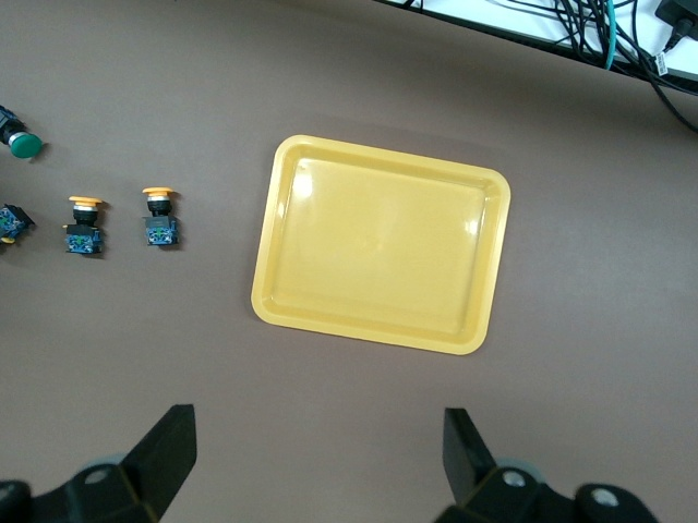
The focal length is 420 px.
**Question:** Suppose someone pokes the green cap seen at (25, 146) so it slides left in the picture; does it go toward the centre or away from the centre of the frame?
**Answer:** Away from the centre

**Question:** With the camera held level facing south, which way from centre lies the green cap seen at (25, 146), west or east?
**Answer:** East

